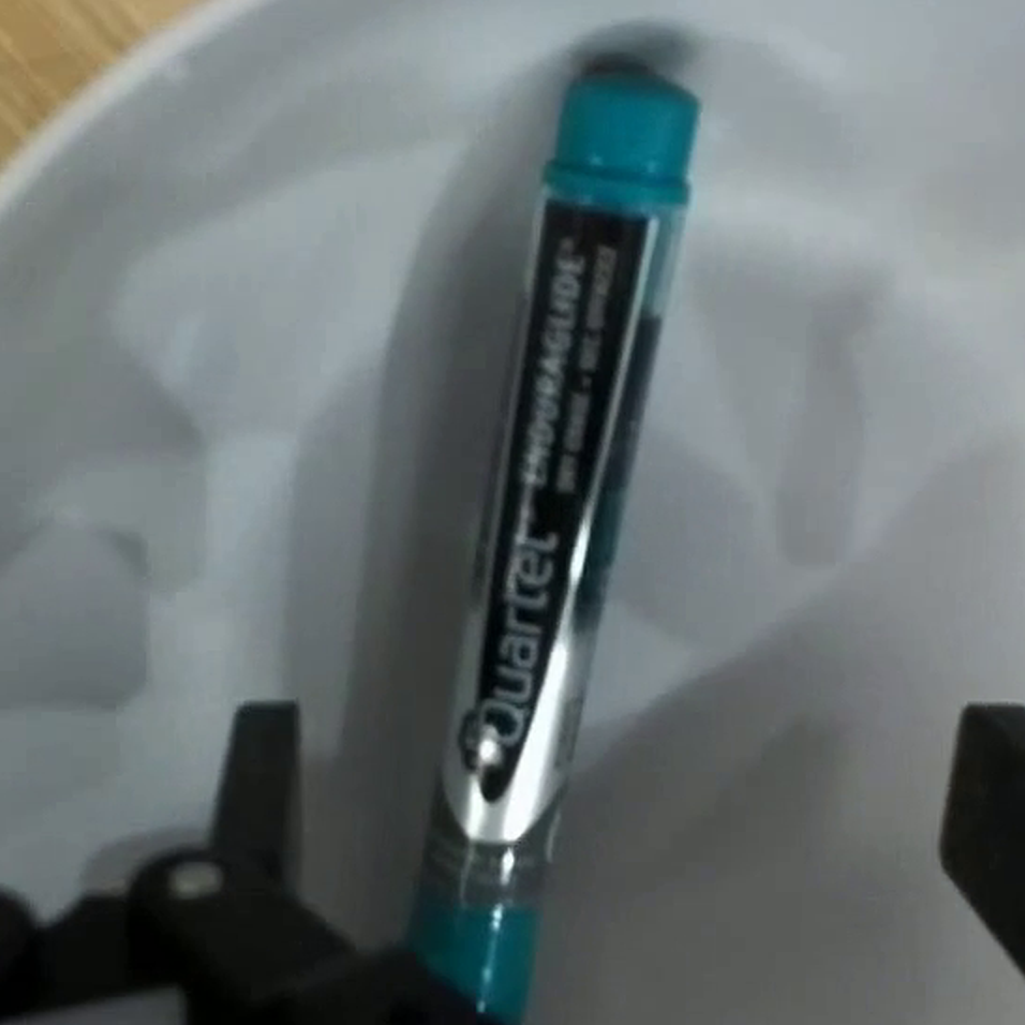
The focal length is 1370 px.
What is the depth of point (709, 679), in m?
0.186
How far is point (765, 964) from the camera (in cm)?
19.5
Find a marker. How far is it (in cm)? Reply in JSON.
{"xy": [626, 132], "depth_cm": 13.8}
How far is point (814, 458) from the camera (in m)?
0.174
